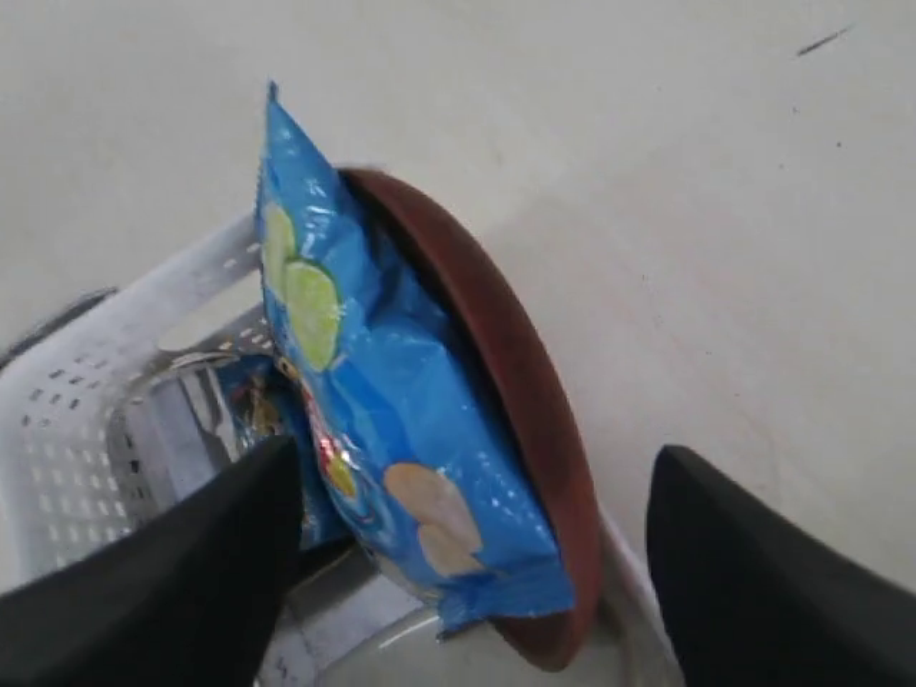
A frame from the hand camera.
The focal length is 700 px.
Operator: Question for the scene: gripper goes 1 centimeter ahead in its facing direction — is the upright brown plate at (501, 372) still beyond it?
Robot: Yes.
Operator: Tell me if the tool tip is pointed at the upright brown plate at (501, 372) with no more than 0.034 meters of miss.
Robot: Yes.
